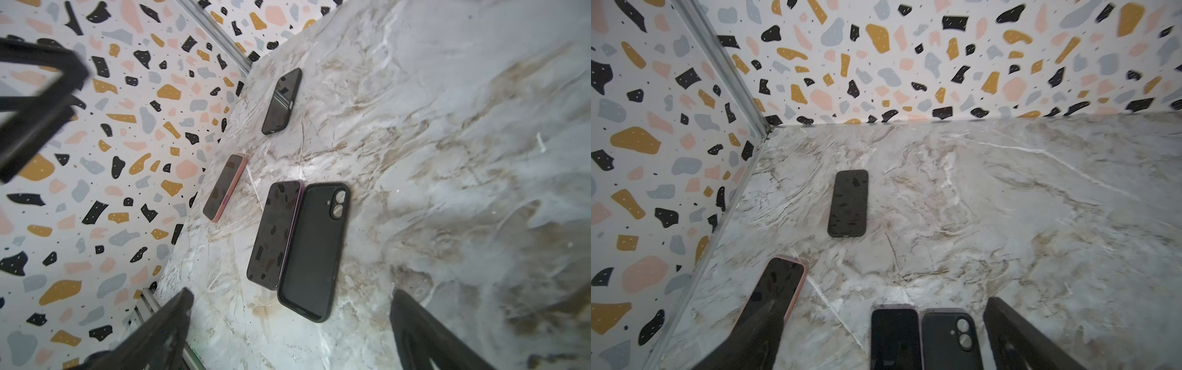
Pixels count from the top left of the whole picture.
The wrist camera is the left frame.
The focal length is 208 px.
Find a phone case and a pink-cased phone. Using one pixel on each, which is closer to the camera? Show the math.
Phone case: at (314, 250), depth ≈ 25.7 cm
Pink-cased phone: at (224, 187), depth ≈ 45.8 cm
Comparison: 25.7 < 45.8
Closer: phone case
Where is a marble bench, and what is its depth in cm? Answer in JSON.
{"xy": [447, 160], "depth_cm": 20.5}
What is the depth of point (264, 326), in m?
0.262
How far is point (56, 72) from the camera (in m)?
0.121
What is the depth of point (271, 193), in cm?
34.6
